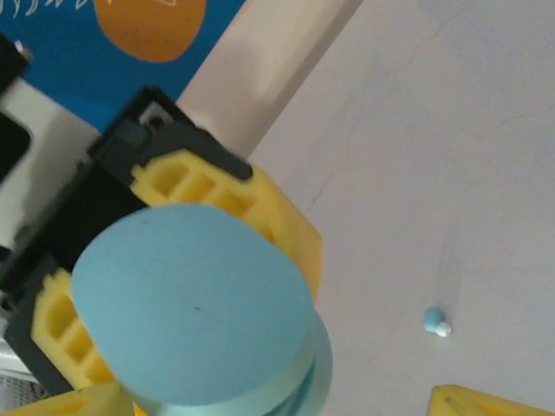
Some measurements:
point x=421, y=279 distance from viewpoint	0.434 m
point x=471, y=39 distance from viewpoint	0.536 m
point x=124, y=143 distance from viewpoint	0.151 m
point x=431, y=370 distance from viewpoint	0.385 m
